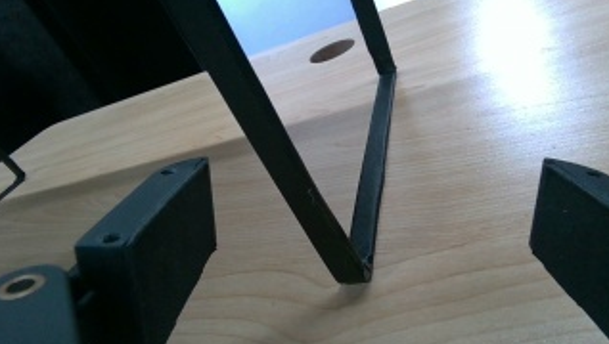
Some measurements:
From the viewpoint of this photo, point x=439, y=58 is 30.4 centimeters away.
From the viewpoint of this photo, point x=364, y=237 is 18.4 centimeters away.
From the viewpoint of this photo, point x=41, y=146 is 62.8 centimeters away.
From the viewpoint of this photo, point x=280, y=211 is 23.4 centimeters away.
